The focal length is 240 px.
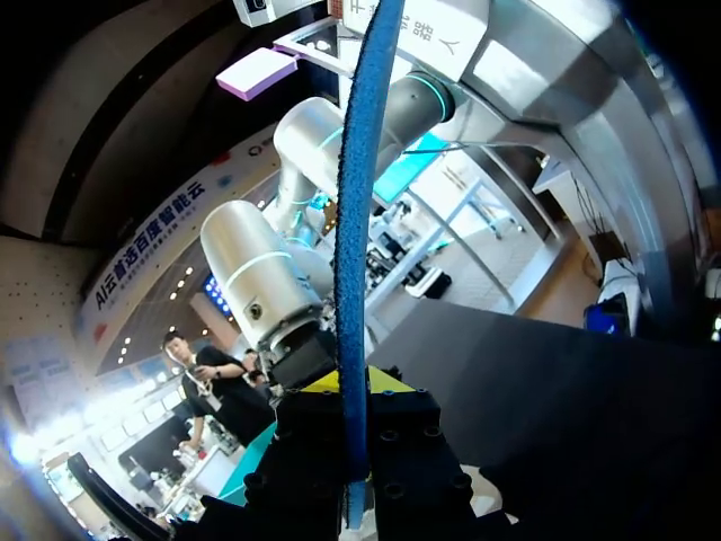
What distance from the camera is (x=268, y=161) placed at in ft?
17.334

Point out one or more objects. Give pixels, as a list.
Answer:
- insole [363, 225]

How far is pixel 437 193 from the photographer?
152.11 inches

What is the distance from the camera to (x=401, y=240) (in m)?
3.360

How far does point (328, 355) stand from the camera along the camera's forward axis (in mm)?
214

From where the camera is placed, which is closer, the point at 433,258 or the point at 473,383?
the point at 473,383

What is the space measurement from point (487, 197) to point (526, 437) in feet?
9.678

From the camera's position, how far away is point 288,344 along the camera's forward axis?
23.0 centimetres

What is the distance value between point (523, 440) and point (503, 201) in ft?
7.328

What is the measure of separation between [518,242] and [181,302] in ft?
27.443

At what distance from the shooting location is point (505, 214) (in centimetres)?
271.7

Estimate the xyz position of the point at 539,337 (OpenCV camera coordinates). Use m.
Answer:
(0.299, 0.102, 0.303)

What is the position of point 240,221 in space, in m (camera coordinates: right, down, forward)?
(-0.143, -0.066, 0.258)

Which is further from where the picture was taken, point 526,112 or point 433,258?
point 433,258

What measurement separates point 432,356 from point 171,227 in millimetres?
7366

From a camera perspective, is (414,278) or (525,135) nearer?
(525,135)

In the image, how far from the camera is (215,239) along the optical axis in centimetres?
25.0

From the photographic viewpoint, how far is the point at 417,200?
1501 millimetres
